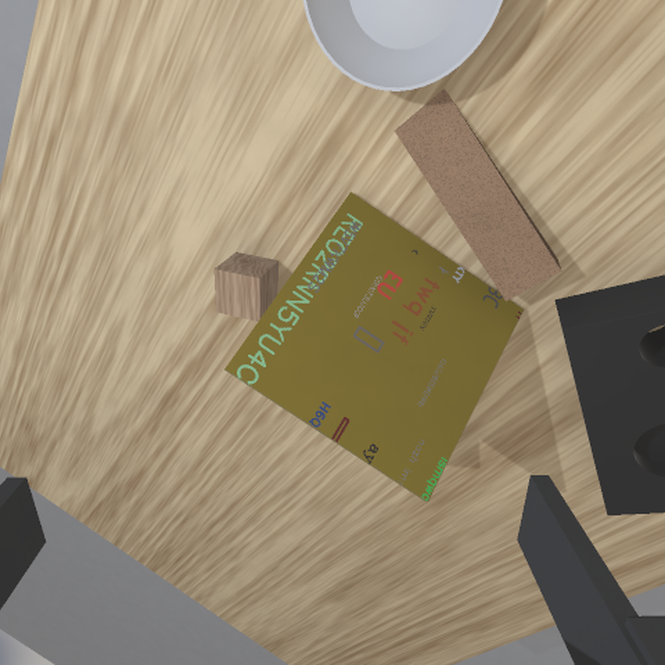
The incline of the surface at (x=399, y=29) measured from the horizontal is 0°.
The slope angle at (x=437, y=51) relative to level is 47°.
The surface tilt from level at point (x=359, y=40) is 45°.
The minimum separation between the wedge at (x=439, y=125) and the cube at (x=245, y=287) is 14.2cm.
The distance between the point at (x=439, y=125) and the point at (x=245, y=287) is 18.9cm.
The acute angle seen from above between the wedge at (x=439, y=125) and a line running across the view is 50°.
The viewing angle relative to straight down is 34°.
